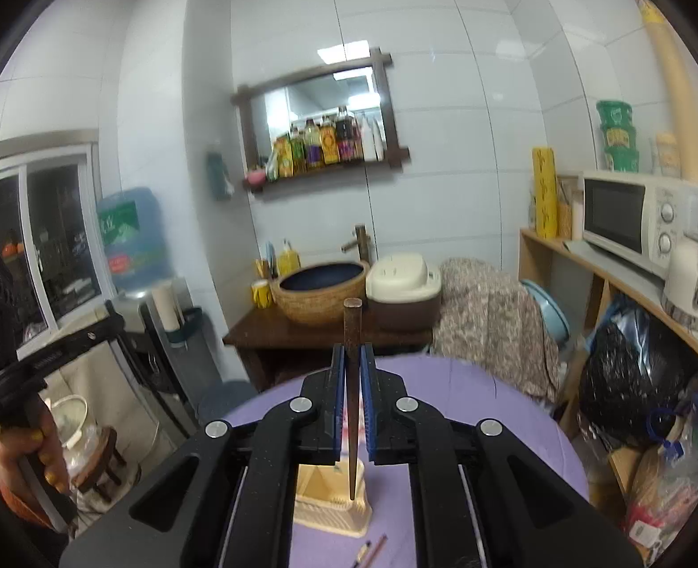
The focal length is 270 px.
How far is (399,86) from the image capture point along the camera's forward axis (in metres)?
0.958

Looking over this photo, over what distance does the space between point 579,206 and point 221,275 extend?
4.652 ft

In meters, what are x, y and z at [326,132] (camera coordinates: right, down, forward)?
(-0.093, -0.628, 1.016)

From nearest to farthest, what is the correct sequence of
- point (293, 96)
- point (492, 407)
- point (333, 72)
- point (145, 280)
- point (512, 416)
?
point (512, 416) < point (492, 407) < point (145, 280) < point (333, 72) < point (293, 96)

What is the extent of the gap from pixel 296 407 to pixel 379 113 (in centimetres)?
124.2

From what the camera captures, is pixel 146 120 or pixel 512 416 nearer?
pixel 512 416

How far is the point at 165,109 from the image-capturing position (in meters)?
0.752

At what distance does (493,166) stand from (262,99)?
3.741 ft

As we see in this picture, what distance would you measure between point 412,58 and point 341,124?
1.597 ft

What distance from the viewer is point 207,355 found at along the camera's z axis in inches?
43.86

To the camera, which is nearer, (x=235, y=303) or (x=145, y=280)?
(x=145, y=280)

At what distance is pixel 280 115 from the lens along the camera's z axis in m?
1.098

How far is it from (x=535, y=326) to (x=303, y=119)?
4.153ft

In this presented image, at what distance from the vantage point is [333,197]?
1.195 metres

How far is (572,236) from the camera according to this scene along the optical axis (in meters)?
0.763

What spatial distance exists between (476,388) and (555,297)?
0.912 metres

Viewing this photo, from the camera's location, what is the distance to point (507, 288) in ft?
2.499

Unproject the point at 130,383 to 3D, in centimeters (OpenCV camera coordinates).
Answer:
(-102.2, 46.8, 91.0)

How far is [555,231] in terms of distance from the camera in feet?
2.800

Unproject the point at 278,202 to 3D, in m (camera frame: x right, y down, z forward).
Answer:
(-0.338, -0.391, 1.243)

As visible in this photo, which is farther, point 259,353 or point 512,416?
point 259,353

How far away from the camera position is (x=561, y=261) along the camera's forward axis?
0.991 metres

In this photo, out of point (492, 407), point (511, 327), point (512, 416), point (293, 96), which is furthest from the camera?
point (293, 96)
